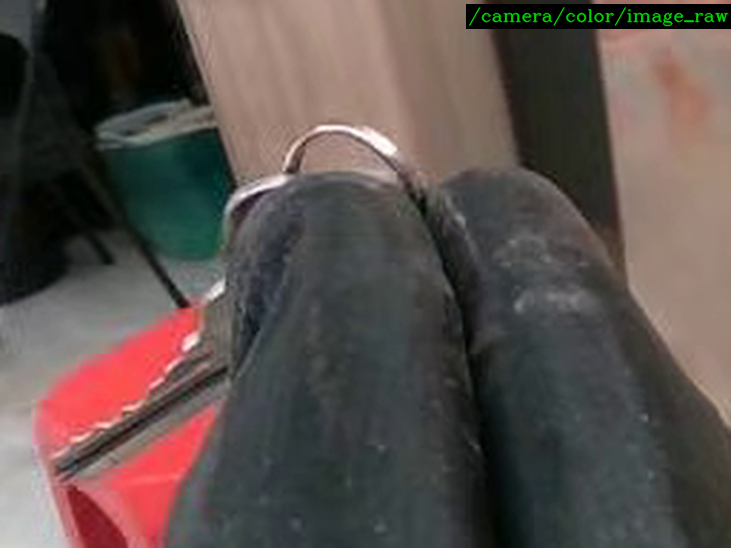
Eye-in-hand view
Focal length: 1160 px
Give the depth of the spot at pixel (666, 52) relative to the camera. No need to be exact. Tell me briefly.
The spot at pixel (666, 52) sits 0.54 m from the camera.
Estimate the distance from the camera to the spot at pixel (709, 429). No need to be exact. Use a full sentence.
Seen from the camera, the spot at pixel (709, 429) lies at a depth of 0.06 m.
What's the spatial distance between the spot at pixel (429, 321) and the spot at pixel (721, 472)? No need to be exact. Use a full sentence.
From the spot at pixel (429, 321) to the spot at pixel (721, 472) it is 0.02 m.
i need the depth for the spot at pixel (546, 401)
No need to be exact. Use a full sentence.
From the viewpoint of this photo, the spot at pixel (546, 401) is 0.06 m away.
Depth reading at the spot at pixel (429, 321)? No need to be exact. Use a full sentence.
The estimated depth of the spot at pixel (429, 321) from the camera is 0.07 m.
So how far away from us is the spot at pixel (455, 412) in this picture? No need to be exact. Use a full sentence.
The z-distance from the camera to the spot at pixel (455, 412) is 0.06 m.
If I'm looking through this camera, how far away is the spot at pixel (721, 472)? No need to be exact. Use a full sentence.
The spot at pixel (721, 472) lies at roughly 0.06 m from the camera.
